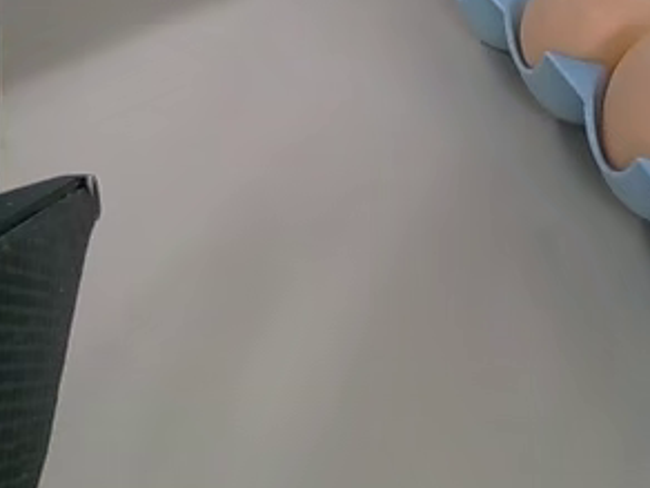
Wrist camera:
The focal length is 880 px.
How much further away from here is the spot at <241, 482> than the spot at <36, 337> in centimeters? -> Close to 10.2 centimeters.
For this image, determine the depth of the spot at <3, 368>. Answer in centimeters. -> 7.8 centimeters.
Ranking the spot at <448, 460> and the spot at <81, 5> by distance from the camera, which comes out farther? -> The spot at <81, 5>, by depth.
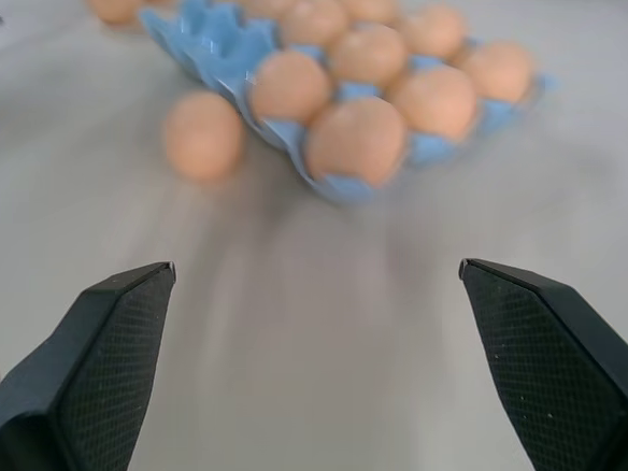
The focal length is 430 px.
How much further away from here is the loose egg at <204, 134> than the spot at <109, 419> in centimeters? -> Close to 13.4 centimeters.
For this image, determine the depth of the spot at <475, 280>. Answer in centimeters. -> 10.0 centimeters.
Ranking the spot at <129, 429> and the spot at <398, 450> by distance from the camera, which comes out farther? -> The spot at <398, 450>, by depth.
